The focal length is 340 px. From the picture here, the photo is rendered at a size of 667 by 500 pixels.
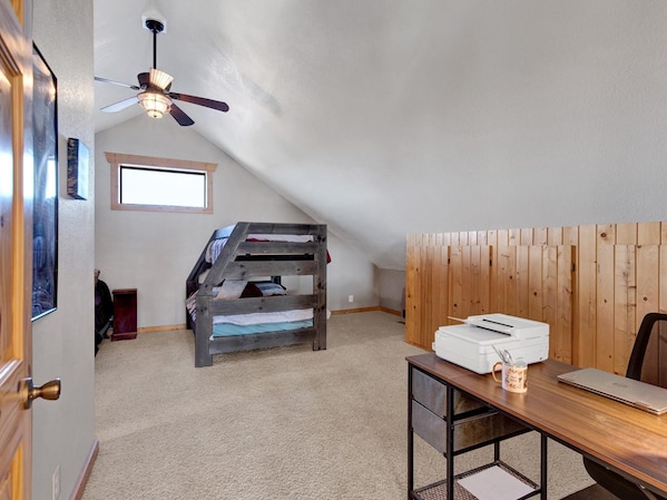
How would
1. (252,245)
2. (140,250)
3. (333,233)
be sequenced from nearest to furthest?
1. (252,245)
2. (140,250)
3. (333,233)

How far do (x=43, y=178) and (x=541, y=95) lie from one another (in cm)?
222

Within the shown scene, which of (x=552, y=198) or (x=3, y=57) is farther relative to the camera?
(x=552, y=198)

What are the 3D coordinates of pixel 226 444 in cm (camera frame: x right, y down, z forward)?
(-63, 116, 206)

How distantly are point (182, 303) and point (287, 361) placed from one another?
2.28 m

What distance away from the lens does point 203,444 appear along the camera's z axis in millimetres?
2063

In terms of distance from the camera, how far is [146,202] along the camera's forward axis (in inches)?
192

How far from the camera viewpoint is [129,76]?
355 cm

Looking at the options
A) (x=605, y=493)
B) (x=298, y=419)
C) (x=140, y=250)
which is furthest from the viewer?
(x=140, y=250)

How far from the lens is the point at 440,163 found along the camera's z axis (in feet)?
8.84

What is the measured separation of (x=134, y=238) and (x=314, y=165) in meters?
2.76

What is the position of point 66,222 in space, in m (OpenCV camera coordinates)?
(-1.11, -0.12, 1.45)

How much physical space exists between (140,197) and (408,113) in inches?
158

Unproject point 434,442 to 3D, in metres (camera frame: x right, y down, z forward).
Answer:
(0.41, 0.78, 1.40)

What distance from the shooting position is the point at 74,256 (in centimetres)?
155

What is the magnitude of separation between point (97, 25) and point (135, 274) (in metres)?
3.17

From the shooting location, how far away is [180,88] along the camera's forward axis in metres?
3.90

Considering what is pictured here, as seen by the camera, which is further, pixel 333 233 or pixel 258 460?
pixel 333 233

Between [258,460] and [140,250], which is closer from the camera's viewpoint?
[258,460]

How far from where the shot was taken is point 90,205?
1.81 metres

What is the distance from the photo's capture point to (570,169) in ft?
6.76

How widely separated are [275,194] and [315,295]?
2.40 m

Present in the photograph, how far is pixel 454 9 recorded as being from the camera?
1661 millimetres
